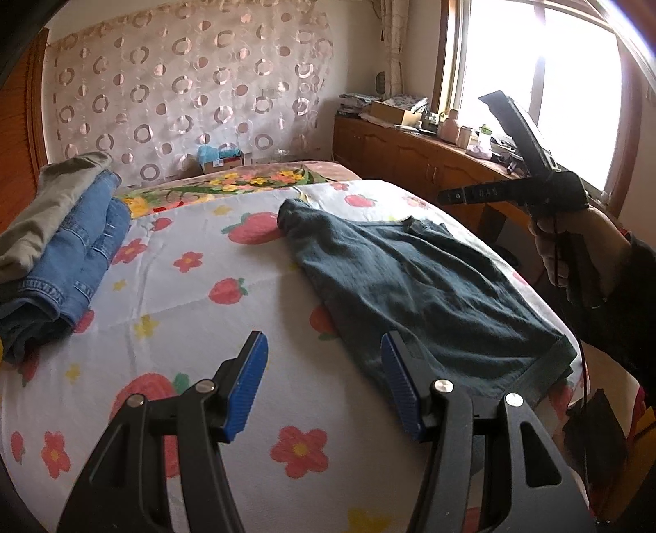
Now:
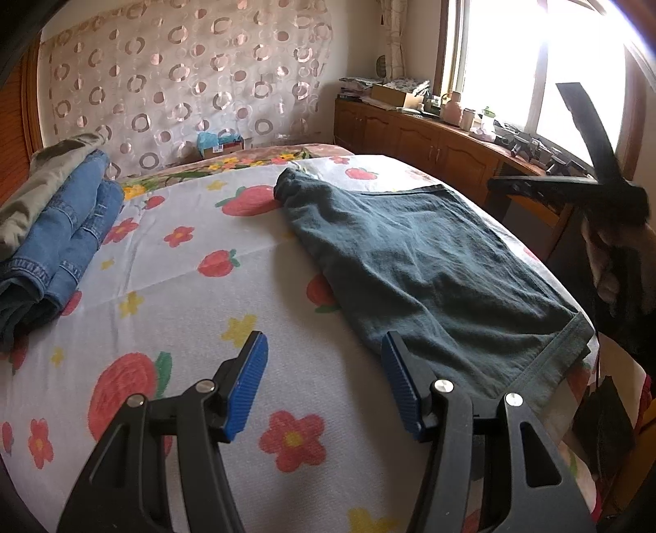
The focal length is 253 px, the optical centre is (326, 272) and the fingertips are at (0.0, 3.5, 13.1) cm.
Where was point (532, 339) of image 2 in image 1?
[515, 362]
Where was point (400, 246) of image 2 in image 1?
[395, 277]
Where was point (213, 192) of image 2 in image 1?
[219, 217]
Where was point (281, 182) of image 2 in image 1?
[282, 213]
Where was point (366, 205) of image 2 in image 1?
[364, 236]
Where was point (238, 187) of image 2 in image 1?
[243, 213]
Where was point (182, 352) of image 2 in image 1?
[198, 374]
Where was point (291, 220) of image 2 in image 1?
[294, 252]
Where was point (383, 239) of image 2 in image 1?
[380, 271]
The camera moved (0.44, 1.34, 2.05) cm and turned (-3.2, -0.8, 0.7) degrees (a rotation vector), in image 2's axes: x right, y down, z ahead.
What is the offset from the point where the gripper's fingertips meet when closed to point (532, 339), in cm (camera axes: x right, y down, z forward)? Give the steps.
Match in image 1: (515, 362)
Lens distortion: too large to triangulate
Estimated depth: about 14.0 cm
Right of the camera: about 15.8 cm
Down from the camera: about 5.2 cm
From the fingertips = (right, down, depth) - fingertips = (15.8, 5.2, 14.0) - (0.0, 3.5, 13.1) = (15.8, 1.7, 0.9) cm
Between the fingers? no
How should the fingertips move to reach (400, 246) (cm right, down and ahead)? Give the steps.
Match in image 1: (395, 277)
Lens distortion: too large to triangulate
Estimated depth: about 19.3 cm
Right of the camera: about 5.9 cm
Down from the camera: about -2.1 cm
From the fingertips = (right, down, depth) - fingertips = (5.9, -2.1, 19.3) - (0.0, 3.5, 13.1) = (5.9, -5.6, 6.2) cm
Between the fingers? no
